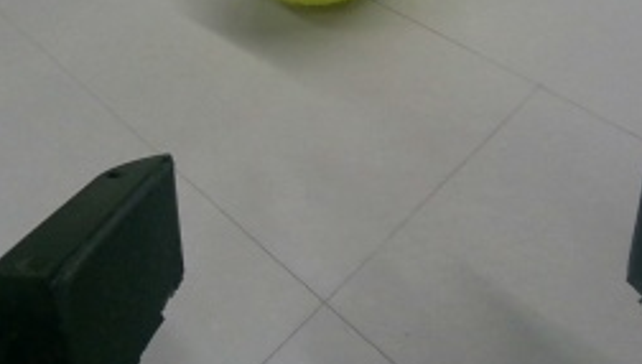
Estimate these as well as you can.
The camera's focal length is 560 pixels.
Operator: For this image, determine the depth of the spot at pixel (485, 322).
Robot: 5 in
Operator: distance camera the spot at pixel (533, 342)
Robot: 5 in
Operator: Can you measure the spot at pixel (408, 16) to the spot at pixel (263, 8)?
Robot: 2 in
